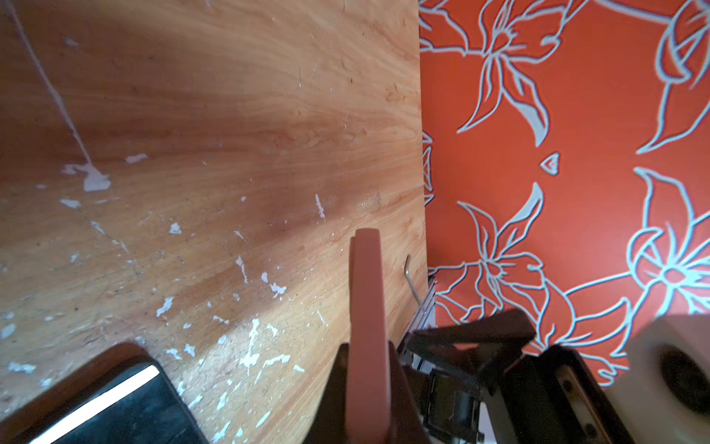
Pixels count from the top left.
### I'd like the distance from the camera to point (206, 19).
168mm

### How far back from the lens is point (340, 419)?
61mm

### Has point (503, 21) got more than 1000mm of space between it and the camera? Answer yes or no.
no

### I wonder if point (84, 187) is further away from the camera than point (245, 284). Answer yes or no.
no

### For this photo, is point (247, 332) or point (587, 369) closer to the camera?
point (587, 369)

